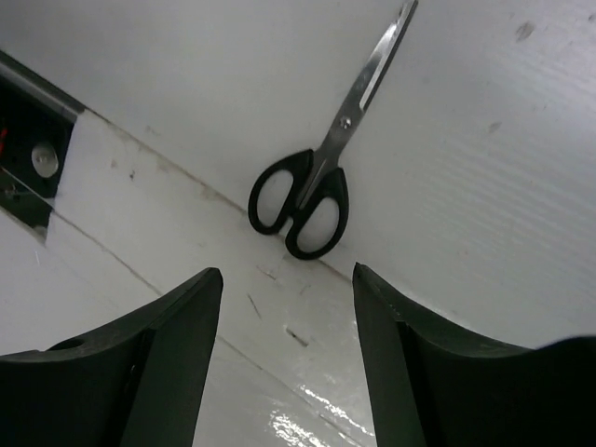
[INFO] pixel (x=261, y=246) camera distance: 0.247 m.
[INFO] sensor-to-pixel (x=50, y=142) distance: 0.295 m.
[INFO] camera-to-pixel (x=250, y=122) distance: 0.236 m.
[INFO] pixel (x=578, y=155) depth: 0.177 m.
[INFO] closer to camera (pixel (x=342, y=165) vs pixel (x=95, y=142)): Pixel (x=342, y=165).
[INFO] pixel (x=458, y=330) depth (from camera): 0.082 m.
